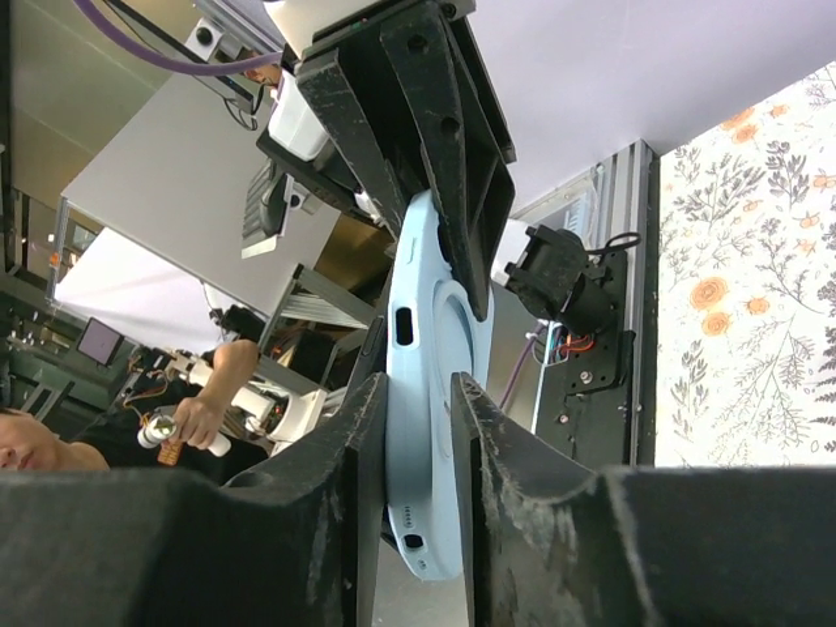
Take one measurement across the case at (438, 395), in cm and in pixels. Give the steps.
Real size ≈ 12.1 cm
Endpoints: (437, 580), (440, 250)
Size in pixels = sqrt((440 - 437)^2 + (580 - 250)^2) = 330 px
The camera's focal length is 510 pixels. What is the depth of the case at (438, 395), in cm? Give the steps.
Distance = focal length * real size / size in pixels = 510 * 12.1 / 330 = 18.7 cm
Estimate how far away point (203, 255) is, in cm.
226.2
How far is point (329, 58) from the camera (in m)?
0.198
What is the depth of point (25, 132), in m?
3.237
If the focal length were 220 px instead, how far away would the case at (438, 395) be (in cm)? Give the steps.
Distance = focal length * real size / size in pixels = 220 * 12.1 / 330 = 8.1 cm
